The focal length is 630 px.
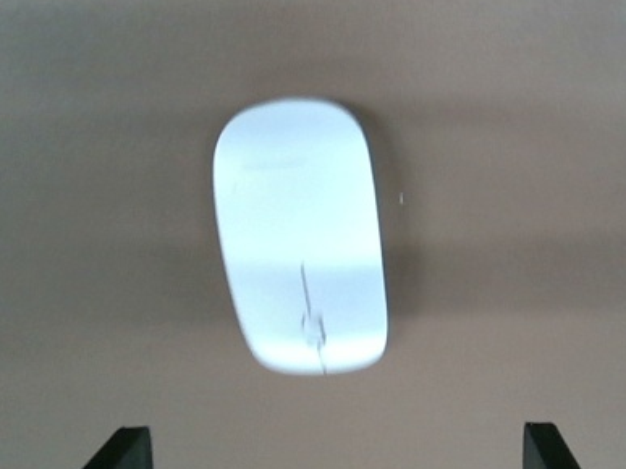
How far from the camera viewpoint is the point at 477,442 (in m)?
0.284

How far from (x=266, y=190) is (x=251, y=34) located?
0.181 feet

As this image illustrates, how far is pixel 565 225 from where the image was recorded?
9.33 inches

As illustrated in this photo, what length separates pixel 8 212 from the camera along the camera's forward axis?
10.22 inches

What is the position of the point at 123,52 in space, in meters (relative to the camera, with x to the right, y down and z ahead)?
(-0.067, -0.065, 0.228)

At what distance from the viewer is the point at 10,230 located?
26.3 cm

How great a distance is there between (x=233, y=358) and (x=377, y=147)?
0.369ft

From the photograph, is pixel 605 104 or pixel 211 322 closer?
pixel 605 104

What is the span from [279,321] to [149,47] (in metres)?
0.111

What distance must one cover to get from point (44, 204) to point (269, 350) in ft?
0.344

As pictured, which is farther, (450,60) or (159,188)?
(159,188)

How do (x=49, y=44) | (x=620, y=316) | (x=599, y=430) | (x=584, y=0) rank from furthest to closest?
(x=599, y=430) > (x=620, y=316) > (x=49, y=44) > (x=584, y=0)

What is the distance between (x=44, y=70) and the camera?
0.768ft

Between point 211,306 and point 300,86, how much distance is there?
0.329 feet

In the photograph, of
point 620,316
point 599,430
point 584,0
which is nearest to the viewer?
point 584,0

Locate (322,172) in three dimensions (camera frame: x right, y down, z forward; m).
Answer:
(0.004, -0.022, 0.225)

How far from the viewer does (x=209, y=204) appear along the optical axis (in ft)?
0.819

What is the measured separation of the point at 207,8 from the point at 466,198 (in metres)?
0.117

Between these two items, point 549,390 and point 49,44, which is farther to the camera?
point 549,390

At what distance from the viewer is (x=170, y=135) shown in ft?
0.785

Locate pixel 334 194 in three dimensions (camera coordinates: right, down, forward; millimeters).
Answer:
(8, -14, 226)

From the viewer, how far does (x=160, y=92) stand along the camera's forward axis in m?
0.233

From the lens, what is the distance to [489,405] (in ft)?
0.902
